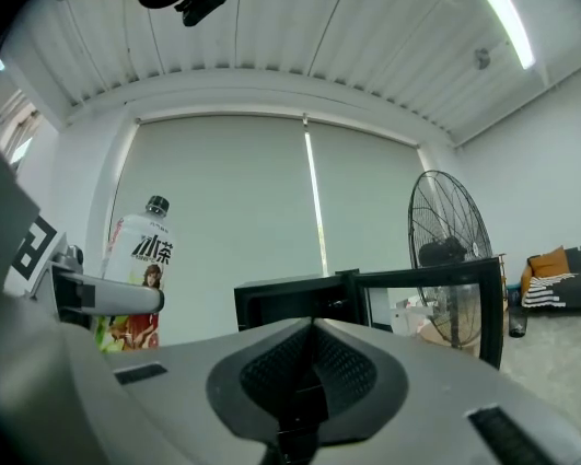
<question>Can you tell how far pixel (x=276, y=193) is from the camera? Reply in plain English.</question>
<answer>Roughly 4.5 ft from the viewpoint.</answer>
<question>How far is it from pixel (x=243, y=143) over to pixel (x=253, y=144)? Reply in plain English.</question>
<answer>Roughly 0.3 ft in a straight line.</answer>
<question>Depth to pixel (x=376, y=214), please. Reply in plain English.</question>
<answer>About 4.9 ft.</answer>
<question>Of pixel (x=184, y=334) and pixel (x=347, y=123), which has the smaller depth? Reply in plain English.</question>
<answer>Pixel (x=184, y=334), it seems.</answer>
<question>Need to know the nearer one: pixel (x=253, y=144) or pixel (x=223, y=302). Reply in plain English.</question>
<answer>Pixel (x=223, y=302) is closer.</answer>
<question>depth of pixel (x=243, y=143)
Reply in plain English.</question>
<answer>Roughly 4.6 ft.</answer>
<question>How far do you reckon pixel (x=376, y=214) is from pixel (x=347, y=123)? Reply in plain English.</question>
<answer>Straight line: 3.8 ft.</answer>
